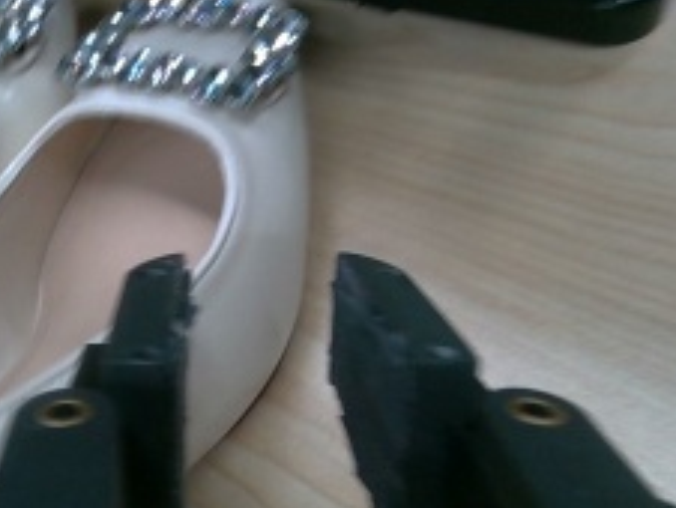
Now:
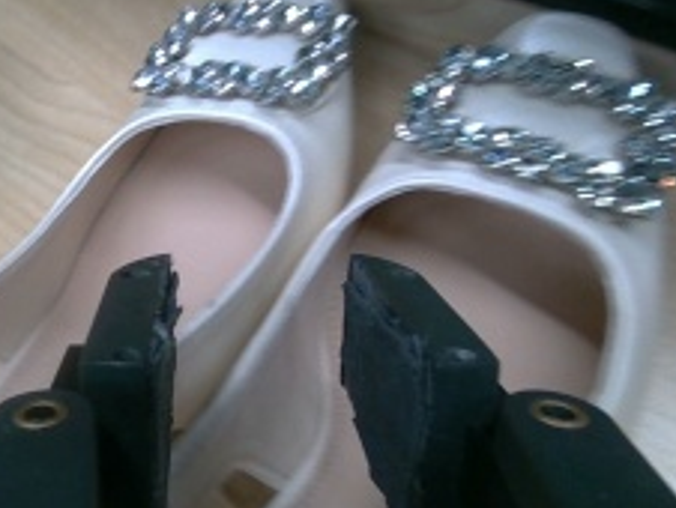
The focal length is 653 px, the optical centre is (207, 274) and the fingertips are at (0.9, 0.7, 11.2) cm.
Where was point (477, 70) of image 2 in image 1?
[138, 14]
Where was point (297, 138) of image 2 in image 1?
out of view
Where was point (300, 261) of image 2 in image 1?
out of view
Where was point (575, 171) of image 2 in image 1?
[196, 79]
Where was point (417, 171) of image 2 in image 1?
[76, 104]
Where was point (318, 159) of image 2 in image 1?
[12, 114]
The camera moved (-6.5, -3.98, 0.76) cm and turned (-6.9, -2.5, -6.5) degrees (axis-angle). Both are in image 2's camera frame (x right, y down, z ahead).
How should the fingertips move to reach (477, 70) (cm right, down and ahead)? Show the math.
Match in image 1: (138, 14)
Lens distortion: small
Without the rotation = (138, 14) rotated by (6.9, 2.5, 6.5) degrees = (200, -86)
Shift in x = 200 - 477 = -277 px
Pixels from centre = 200 - 207 = -7 px
Depth = (focal length * move right - pixels from centre * move ahead) / shift = (653 * (-6.5) - (-7) * 0.76) / (-277) = (-4244.5 - (-5.32)) / (-277) = -4239.18 / (-277) = 15.3 cm
Right of the camera = (x - centre x) * depth / focal length = (477 - 207) * 15.3 / 653 = 6.3 cm
Down from the camera = (y - centre y) * depth / focal length = (70 - 274) * 15.3 / 653 = -4.8 cm
Offset = (right, down, depth) - fingertips = (6.3, -4.8, 15.3) - (0.9, 0.7, 11.2) = (5.4, -5.5, 4.1) cm
Between the fingers? no
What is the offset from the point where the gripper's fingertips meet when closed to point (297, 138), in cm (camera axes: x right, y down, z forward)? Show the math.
Match in image 1: out of view, so can't triangulate
Depth ≈ 15.8 cm
Right of the camera = (x - centre x) * depth / focal length = (297 - 207) * 15.8 / 653 = 2.2 cm
Down from the camera = (y - centre y) * depth / focal length = (138 - 274) * 15.8 / 653 = -3.3 cm
Offset = (right, down, depth) - fingertips = (2.2, -3.3, 15.8) - (0.9, 0.7, 11.2) = (1.3, -4.0, 4.6) cm
Between the fingers? no
